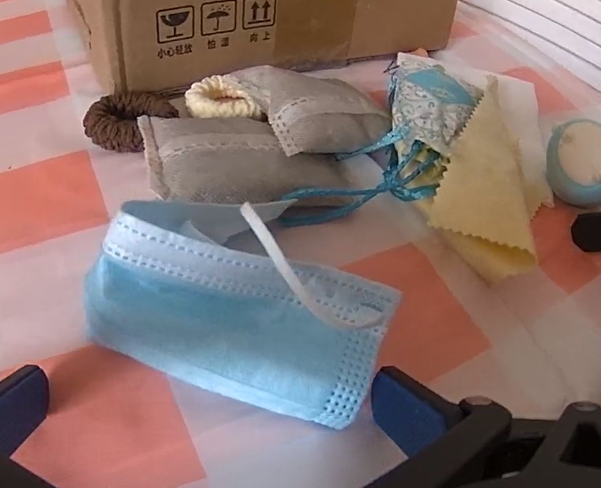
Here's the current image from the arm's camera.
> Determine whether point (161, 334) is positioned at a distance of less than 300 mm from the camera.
yes
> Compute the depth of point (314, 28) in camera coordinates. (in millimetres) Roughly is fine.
278
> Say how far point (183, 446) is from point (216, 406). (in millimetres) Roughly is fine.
17
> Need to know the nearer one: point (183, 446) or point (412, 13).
point (183, 446)
